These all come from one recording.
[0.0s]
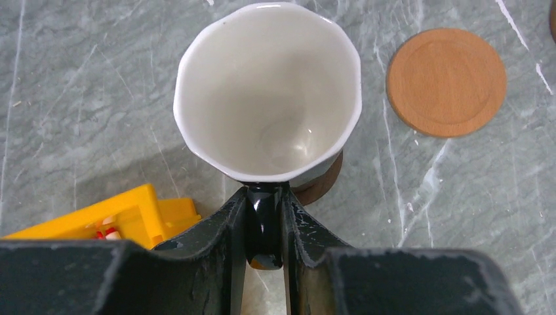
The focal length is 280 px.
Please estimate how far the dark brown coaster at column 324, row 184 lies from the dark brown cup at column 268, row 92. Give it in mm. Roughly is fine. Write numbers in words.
ninety-four millimetres

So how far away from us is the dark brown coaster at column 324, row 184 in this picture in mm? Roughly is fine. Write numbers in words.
two hundred twenty-seven millimetres

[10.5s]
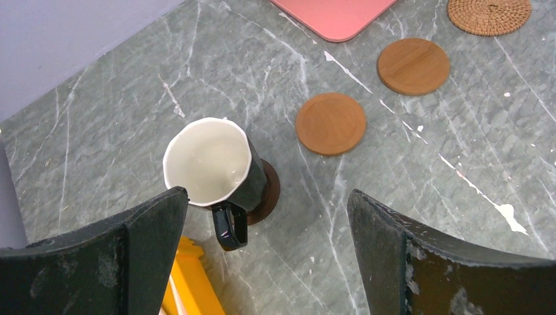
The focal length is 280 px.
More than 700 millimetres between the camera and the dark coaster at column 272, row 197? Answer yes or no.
no

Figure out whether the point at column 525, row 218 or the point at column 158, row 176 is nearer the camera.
the point at column 525, row 218

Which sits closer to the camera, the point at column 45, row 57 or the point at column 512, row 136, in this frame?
the point at column 512, row 136

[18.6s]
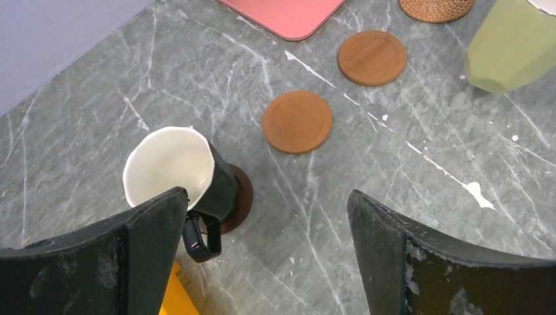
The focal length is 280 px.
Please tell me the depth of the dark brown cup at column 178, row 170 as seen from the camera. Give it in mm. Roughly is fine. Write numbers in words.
two hundred eighty-one millimetres

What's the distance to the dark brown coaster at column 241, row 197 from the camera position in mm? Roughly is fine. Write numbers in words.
three hundred thirty-six millimetres

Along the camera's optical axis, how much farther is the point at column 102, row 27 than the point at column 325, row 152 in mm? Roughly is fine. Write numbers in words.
one hundred thirty-six millimetres

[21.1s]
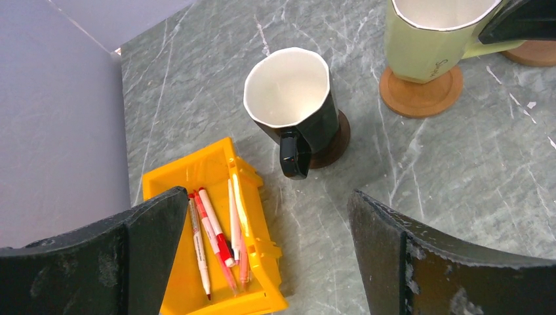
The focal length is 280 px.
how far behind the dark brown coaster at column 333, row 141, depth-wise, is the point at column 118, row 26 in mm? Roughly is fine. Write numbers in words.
two hundred thirty-three millimetres

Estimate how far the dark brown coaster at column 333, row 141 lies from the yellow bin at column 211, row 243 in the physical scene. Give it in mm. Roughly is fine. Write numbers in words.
one hundred ninety-four millimetres

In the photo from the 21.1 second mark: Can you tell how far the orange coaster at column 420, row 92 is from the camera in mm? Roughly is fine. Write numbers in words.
three hundred thirty-one millimetres

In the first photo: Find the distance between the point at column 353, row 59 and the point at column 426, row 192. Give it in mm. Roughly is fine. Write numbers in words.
one hundred fifty-five millimetres

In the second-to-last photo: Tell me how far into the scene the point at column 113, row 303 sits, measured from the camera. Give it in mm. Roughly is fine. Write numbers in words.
eighty-three millimetres

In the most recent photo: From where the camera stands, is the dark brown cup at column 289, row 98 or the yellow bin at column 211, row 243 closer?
the dark brown cup

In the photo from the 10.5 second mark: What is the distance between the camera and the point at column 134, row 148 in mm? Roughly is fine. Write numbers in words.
four hundred seventeen millimetres

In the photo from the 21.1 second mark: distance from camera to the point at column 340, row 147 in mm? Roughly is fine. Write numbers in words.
three hundred forty-two millimetres

